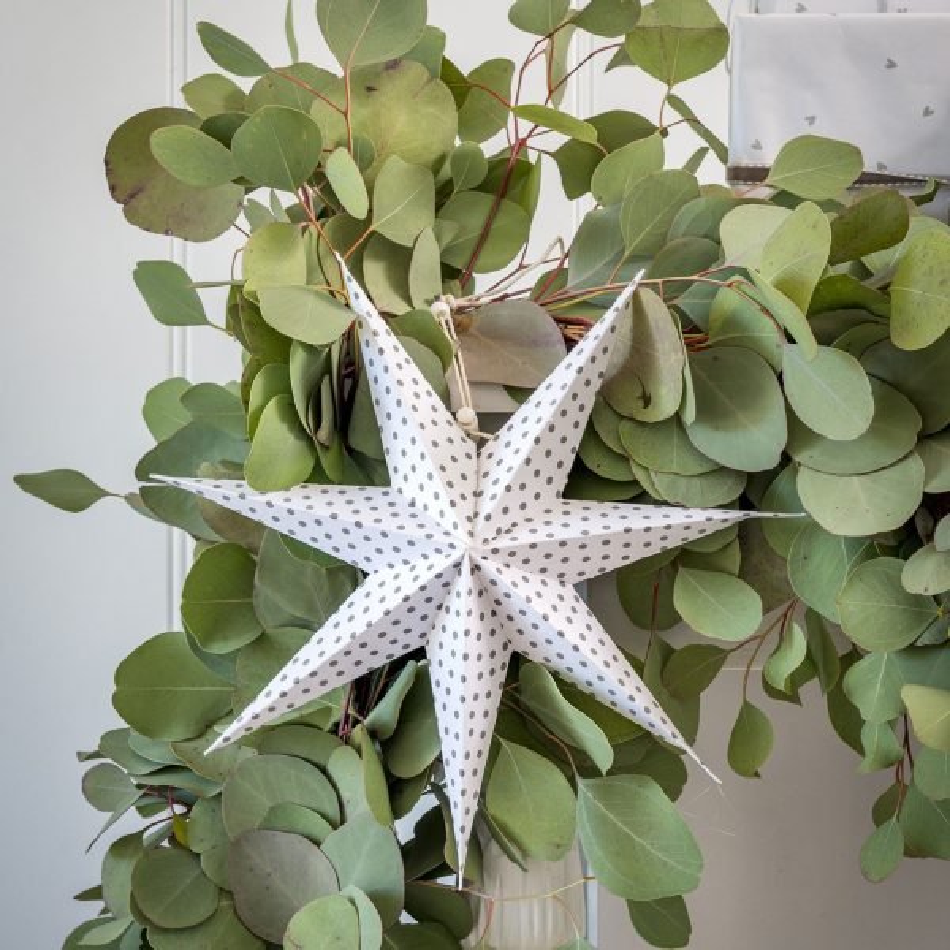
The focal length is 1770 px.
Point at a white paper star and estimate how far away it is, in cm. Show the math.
Position in the image: (467, 556)
Edges: (458, 851), (629, 290)
Span in pixels = √((629 - 458)² + (851 - 290)²) = 586 px
Actual span ≈ 30.0 cm
Depth = focal length · actual span / span in pixels = 1770 · 30.0 / 586 = 90.6 cm
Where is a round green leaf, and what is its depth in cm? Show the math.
Position in the image: (865, 445)
Edges: (795, 459), (919, 418)
Span in pixels = √((919 - 795)² + (459 - 418)²) = 131 px
Actual span ≈ 6.6 cm
Depth = focal length · actual span / span in pixels = 1770 · 6.6 / 131 = 89.2 cm
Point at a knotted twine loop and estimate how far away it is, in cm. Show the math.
Position in the image: (458, 366)
Edges: (440, 296), (475, 439)
Span in pixels = √((475 - 440)² + (439 - 296)²) = 147 px
Actual span ≈ 7.9 cm
Depth = focal length · actual span / span in pixels = 1770 · 7.9 / 147 = 95.1 cm
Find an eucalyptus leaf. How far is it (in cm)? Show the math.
Position in the image: (160, 187)
Edges: (114, 132), (216, 236)
Span in pixels = √((216 - 114)² + (236 - 132)²) = 146 px
Actual span ≈ 8.2 cm
Depth = focal length · actual span / span in pixels = 1770 · 8.2 / 146 = 99.4 cm
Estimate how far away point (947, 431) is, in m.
0.91
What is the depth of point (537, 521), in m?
0.91
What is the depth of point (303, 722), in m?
0.99
